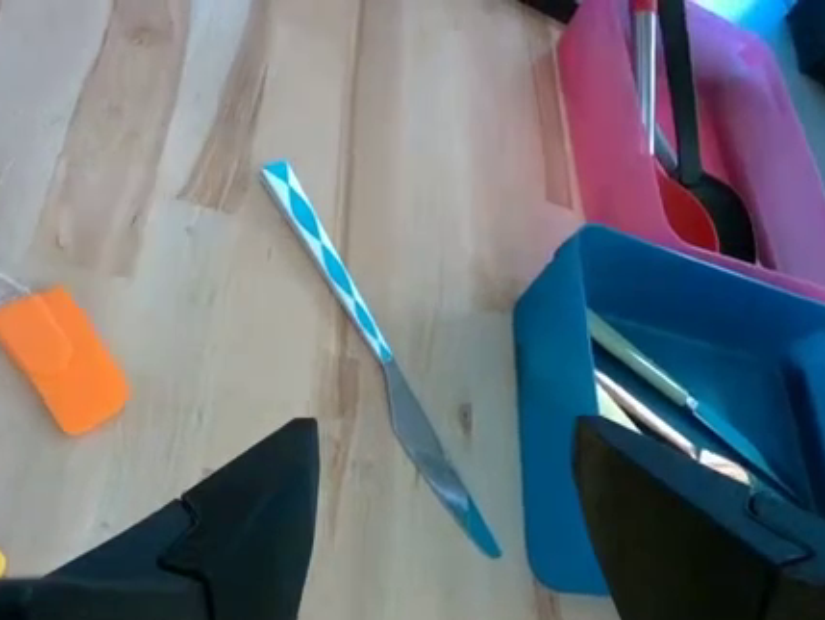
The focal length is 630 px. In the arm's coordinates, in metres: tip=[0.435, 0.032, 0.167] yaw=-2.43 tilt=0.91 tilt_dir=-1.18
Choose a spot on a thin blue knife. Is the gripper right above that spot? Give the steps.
Thin blue knife: at (343, 285)
Where the gripper would land: (260, 574)
Offset right in the image ~ 0.026 m
Offset up in the image ~ 0.140 m
Image right, in the arm's axes = (cos(yaw), sin(yaw)) = (cos(-2.43), sin(-2.43)) = (-0.757, -0.653)
Image up, in the arm's axes = (-sin(yaw), cos(yaw)) = (0.653, -0.757)
Move = offset right * image right + offset up * image up = 0.026 * (-0.757, -0.653) + 0.140 * (0.653, -0.757) = (0.072, -0.123) m
New position = tip + move = (0.435, 0.032) + (0.072, -0.123) = (0.507, -0.091) m
Length of the move = sqrt(0.072**2 + (-0.123)**2) = 0.143 m
Lined up (within 0.02 m)? 0.143 >= 0.02, so no
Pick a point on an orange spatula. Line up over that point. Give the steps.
Orange spatula: at (58, 361)
Where the gripper would land: (260, 574)
Offset right in the image ~ -0.091 m
Offset up in the image ~ 0.073 m
Image right, in the arm's axes = (cos(yaw), sin(yaw)) = (cos(-2.43), sin(-2.43)) = (-0.757, -0.653)
Image up, in the arm's axes = (-sin(yaw), cos(yaw)) = (0.653, -0.757)
Move = offset right * image right + offset up * image up = -0.091 * (-0.757, -0.653) + 0.073 * (0.653, -0.757) = (0.117, 0.004) m
New position = tip + move = (0.435, 0.032) + (0.117, 0.004) = (0.552, 0.036) m
Length of the move = sqrt(0.117**2 + 0.004**2) = 0.117 m
Lined up already (within 0.02 m)? 0.117 >= 0.02, so no
